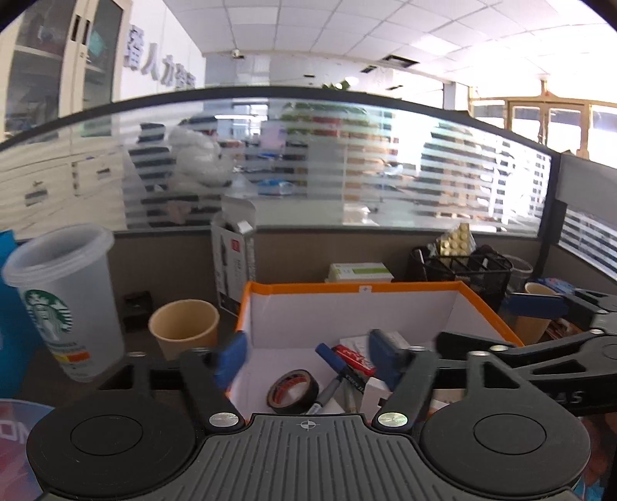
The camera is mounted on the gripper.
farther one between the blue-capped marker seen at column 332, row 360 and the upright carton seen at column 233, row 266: The upright carton
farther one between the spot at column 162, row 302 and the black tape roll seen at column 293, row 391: The spot at column 162, row 302
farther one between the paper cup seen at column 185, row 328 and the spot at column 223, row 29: The spot at column 223, row 29
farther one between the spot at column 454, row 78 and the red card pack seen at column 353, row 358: The spot at column 454, row 78
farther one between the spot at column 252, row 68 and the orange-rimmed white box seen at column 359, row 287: The spot at column 252, row 68
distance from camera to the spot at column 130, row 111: 0.332 m
